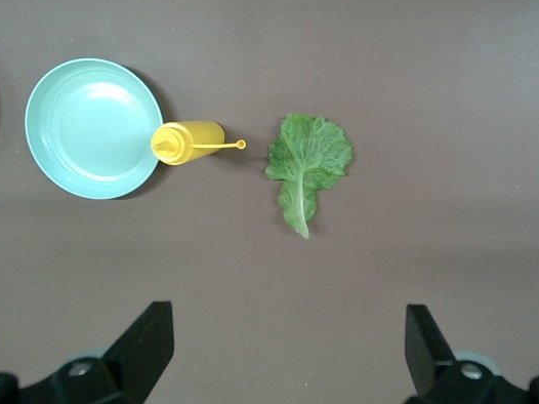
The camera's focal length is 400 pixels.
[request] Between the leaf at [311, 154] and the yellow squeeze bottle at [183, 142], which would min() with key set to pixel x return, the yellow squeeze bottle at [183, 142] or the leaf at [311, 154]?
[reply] the yellow squeeze bottle
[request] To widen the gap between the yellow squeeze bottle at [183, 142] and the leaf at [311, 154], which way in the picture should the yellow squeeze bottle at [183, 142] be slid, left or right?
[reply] left
